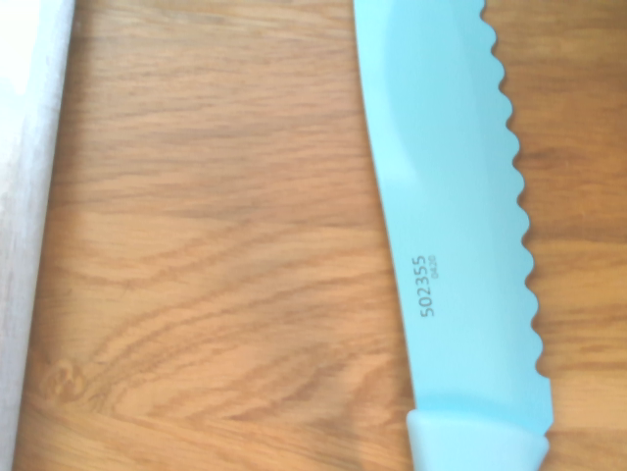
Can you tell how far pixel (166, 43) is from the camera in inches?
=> 6.0 inches.
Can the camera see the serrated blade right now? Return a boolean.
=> True
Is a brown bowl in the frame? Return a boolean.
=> False
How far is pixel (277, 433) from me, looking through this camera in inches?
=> About 5.6 inches.
